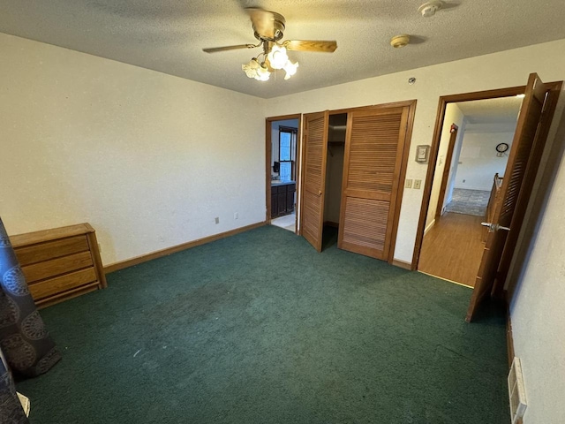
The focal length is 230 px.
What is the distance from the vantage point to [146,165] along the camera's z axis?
288 cm

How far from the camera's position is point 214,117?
11.2 feet

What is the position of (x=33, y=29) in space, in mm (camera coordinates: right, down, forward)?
(-1955, -1429, 1814)

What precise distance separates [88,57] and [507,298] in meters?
4.73

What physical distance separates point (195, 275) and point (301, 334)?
4.87 feet

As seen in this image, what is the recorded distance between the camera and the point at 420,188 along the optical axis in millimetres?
2717

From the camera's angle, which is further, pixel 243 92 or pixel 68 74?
pixel 243 92

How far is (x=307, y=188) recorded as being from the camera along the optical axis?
3773mm

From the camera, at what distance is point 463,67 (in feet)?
7.39

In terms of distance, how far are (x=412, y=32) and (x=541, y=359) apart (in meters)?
2.19

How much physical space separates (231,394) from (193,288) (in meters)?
1.29

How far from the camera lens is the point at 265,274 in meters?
2.77

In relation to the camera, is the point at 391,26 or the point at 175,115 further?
the point at 175,115

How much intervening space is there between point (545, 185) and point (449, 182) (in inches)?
184

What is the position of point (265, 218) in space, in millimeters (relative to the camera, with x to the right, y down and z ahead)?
(-343, 132, 4617)

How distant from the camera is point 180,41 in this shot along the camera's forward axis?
1.97m

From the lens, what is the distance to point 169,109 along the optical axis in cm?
295

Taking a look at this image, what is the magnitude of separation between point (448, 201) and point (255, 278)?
21.1 feet

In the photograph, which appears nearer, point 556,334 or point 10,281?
point 556,334

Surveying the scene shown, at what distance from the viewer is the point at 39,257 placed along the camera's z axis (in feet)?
6.63

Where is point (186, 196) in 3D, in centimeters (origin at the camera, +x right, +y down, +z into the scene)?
(-138, -22, 334)

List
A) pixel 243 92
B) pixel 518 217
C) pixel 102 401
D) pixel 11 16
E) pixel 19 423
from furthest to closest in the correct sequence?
pixel 243 92 > pixel 518 217 > pixel 11 16 > pixel 102 401 > pixel 19 423

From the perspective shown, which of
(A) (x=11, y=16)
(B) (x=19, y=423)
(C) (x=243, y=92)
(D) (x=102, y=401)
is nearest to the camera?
(B) (x=19, y=423)
